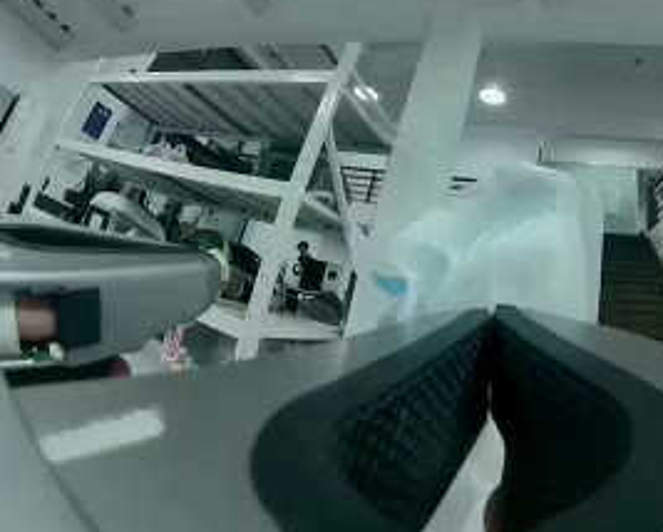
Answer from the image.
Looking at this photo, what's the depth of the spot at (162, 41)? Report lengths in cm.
335.5 cm.
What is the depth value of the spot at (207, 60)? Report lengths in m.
5.071 m.
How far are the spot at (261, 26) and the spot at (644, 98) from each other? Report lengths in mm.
6194 mm.
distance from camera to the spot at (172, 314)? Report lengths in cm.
15.2 cm.
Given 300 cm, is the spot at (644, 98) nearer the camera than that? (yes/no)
No.
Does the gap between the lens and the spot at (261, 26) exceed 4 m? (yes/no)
No.
